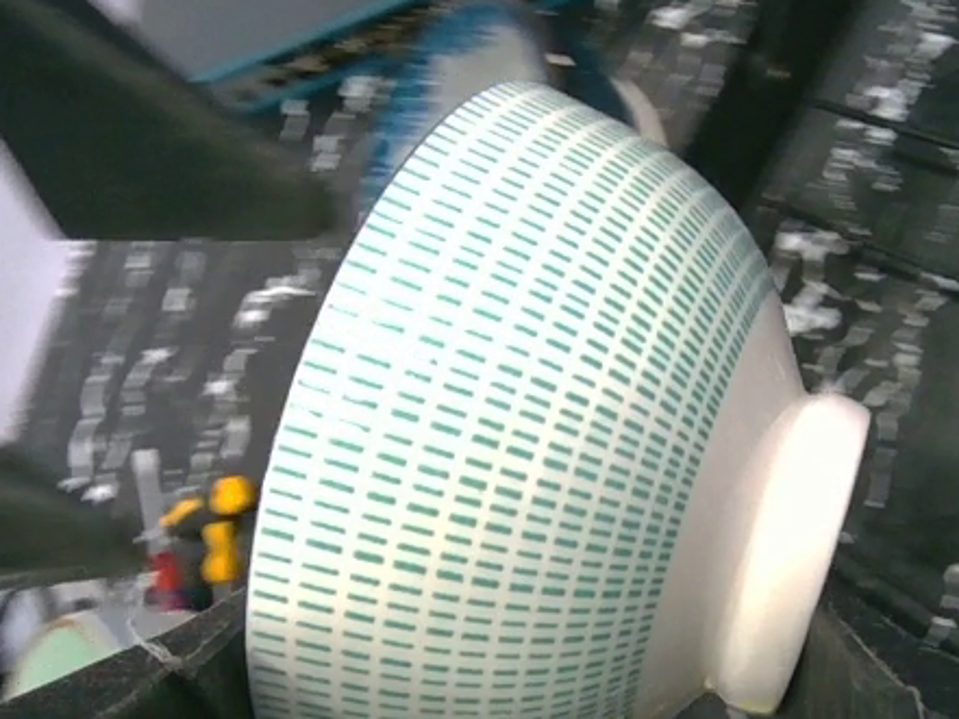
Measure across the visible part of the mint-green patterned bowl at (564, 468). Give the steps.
Actual size ~ 6.6 cm
Edge pixels: (290, 391), (824, 569)
Size in the image = sqrt((824 - 290)**2 + (569 - 391)**2) = 563 px
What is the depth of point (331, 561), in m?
0.100
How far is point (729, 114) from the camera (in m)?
0.296
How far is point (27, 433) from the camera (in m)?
0.705
